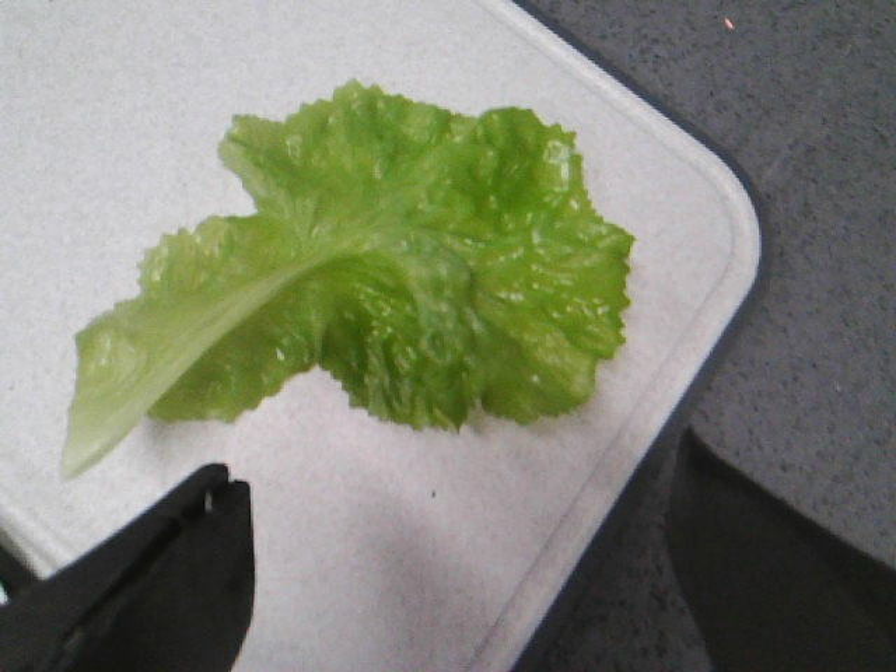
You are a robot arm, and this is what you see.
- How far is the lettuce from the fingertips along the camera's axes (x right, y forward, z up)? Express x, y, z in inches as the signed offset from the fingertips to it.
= (-0.3, 3.2, 2.0)
